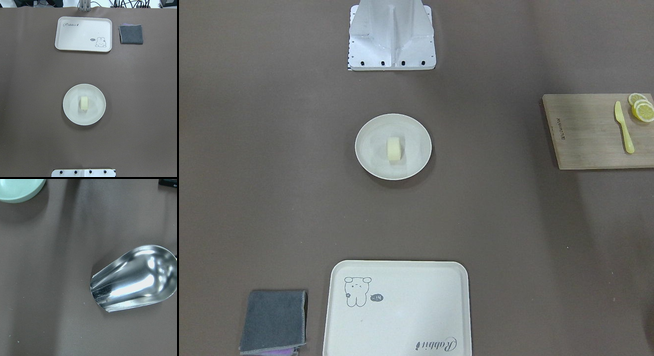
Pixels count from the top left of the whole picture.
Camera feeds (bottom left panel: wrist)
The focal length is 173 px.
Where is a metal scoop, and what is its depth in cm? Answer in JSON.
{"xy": [136, 277], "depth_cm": 29.9}
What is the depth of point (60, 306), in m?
0.323
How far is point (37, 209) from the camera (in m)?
0.335
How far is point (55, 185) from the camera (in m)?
0.337
